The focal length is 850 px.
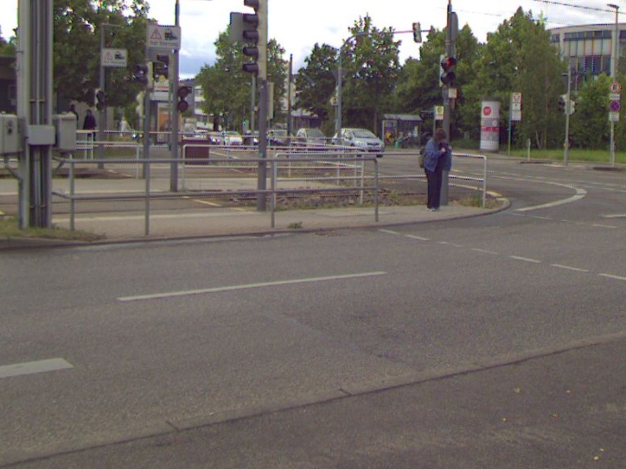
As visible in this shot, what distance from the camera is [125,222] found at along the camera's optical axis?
12.0m

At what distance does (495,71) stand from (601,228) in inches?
2507

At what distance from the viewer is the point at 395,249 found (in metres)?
10.2

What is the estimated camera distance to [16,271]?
8.32 meters

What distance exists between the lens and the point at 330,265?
9.09 metres

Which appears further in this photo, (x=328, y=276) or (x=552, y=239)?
(x=552, y=239)

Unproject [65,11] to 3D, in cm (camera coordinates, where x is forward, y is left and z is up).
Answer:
(3009, 897, 776)

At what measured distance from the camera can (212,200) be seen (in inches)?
629

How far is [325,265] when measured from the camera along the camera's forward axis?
357 inches

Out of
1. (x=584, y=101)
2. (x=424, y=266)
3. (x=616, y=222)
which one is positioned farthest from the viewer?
(x=584, y=101)

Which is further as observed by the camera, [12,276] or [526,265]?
[526,265]

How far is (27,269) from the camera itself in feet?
27.9

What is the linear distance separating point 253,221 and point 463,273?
14.4 ft

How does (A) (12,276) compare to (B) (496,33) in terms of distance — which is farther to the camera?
(B) (496,33)

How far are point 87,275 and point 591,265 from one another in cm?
529

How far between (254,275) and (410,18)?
3418 cm

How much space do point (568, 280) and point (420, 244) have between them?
2.50 m

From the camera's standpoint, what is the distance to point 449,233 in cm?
1188

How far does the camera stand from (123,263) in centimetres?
906

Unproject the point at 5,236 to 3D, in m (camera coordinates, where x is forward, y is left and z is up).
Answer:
(10.06, 3.62, -0.01)

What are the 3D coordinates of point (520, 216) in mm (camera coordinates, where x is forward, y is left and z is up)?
(14230, -3441, 298)

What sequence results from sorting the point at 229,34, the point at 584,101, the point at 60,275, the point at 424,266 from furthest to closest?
the point at 584,101 → the point at 229,34 → the point at 424,266 → the point at 60,275

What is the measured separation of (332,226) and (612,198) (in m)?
9.03
